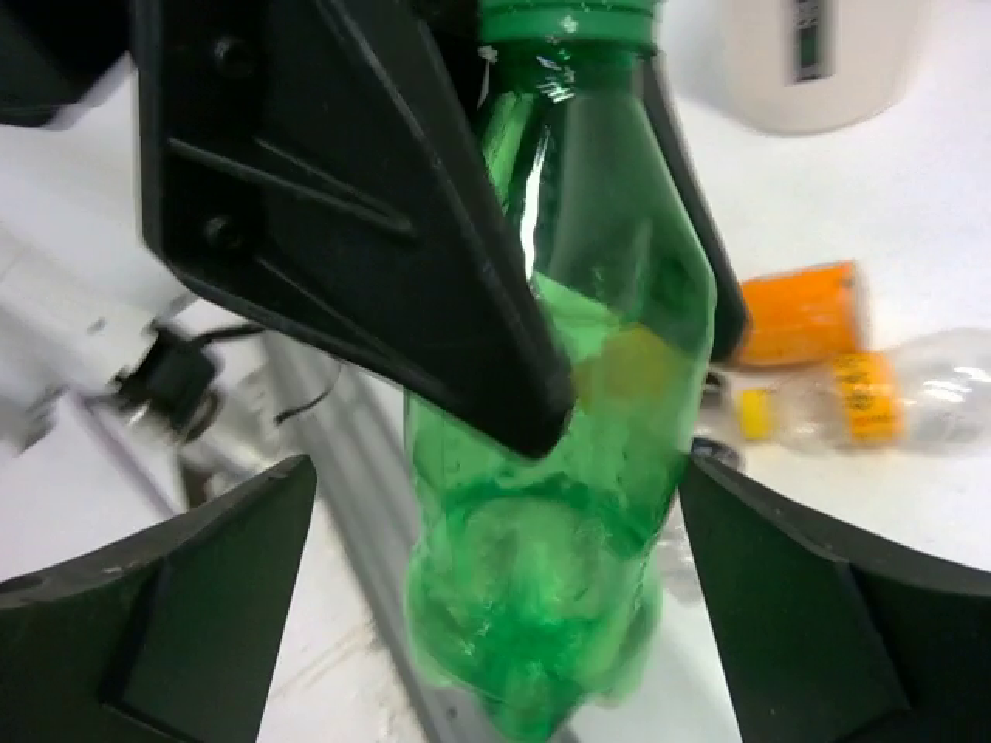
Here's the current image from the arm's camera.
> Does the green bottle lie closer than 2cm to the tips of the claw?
No.
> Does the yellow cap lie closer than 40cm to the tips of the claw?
Yes.
